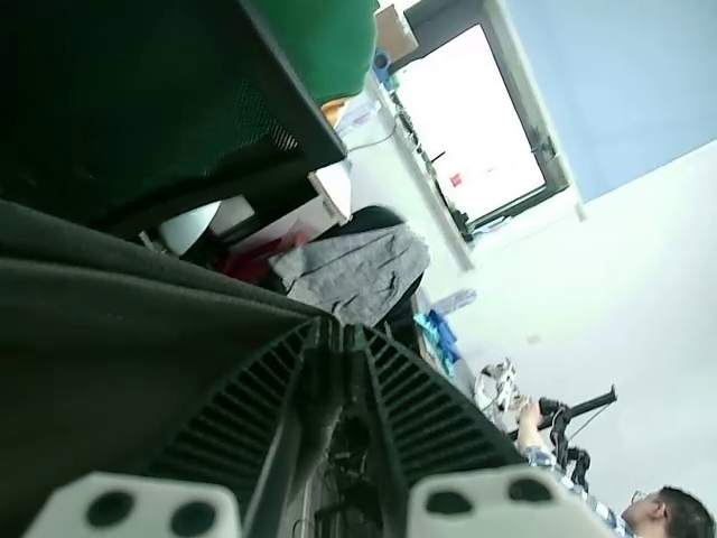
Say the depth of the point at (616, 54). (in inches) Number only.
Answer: 96.5
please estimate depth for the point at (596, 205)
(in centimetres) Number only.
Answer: 282.6
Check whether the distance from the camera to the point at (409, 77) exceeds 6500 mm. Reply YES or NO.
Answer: NO
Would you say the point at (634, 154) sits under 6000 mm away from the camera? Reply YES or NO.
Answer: YES
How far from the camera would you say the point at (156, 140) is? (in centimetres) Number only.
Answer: 58.0
